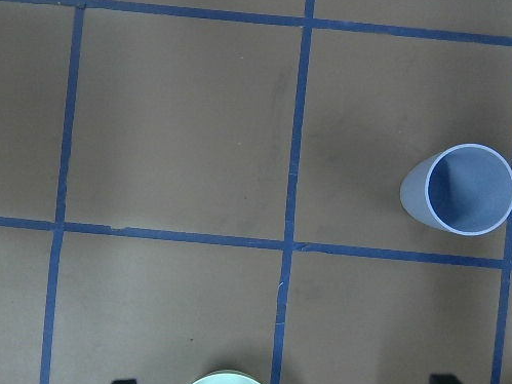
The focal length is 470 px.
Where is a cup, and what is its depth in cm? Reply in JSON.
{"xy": [461, 192], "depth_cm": 48.4}
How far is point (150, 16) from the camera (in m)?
0.50
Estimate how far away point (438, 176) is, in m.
0.51
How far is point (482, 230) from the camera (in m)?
0.41
